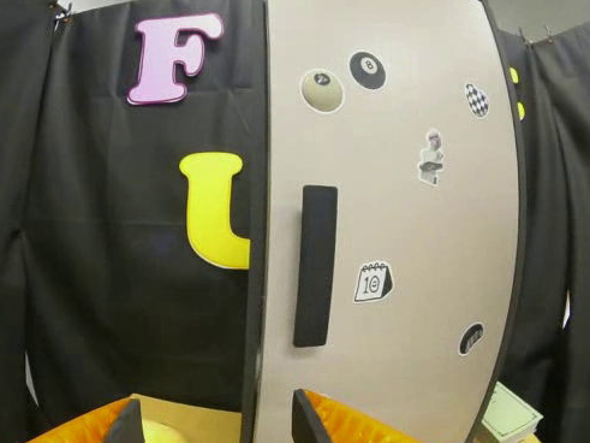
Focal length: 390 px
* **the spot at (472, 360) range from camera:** 518 mm
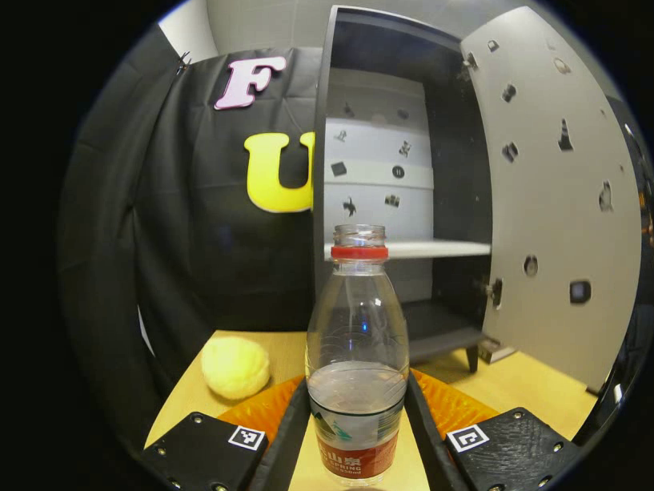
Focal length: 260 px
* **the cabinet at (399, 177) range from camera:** 687 mm
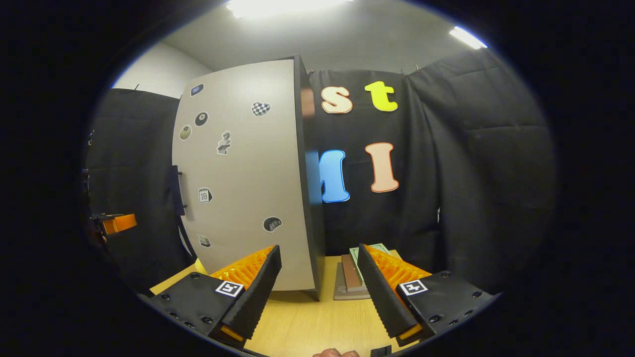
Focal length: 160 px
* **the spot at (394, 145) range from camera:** 829 mm
